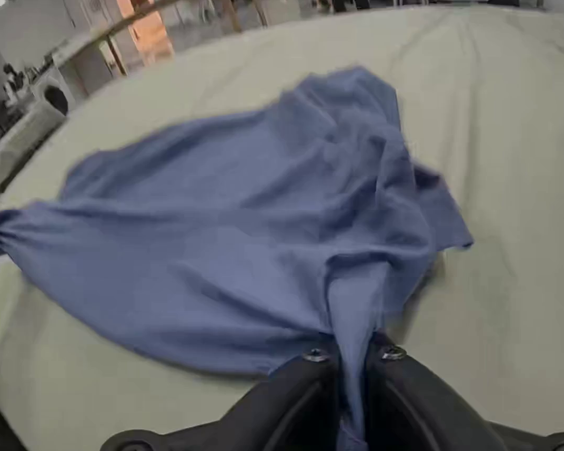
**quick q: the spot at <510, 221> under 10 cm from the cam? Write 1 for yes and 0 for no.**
0

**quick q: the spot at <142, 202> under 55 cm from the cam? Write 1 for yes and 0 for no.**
1

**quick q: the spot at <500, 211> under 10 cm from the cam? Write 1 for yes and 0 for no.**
0

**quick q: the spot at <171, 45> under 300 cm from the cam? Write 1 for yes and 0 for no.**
0

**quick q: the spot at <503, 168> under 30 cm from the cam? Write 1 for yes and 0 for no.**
1

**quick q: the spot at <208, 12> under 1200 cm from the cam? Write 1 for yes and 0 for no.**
1

